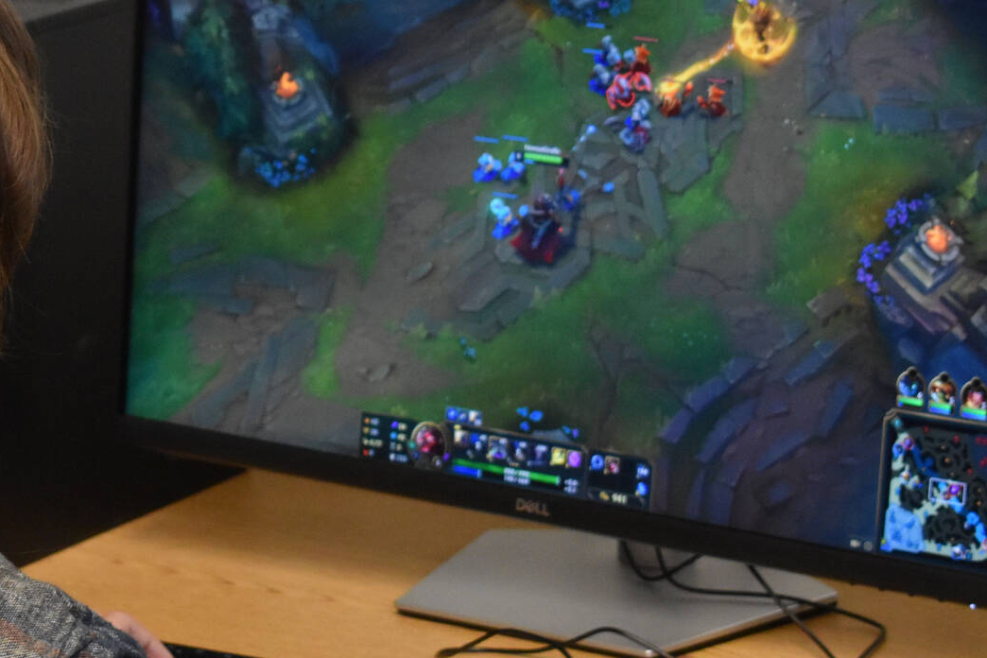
The dell monitor at 596,221 sits 1.6 m from the camera.
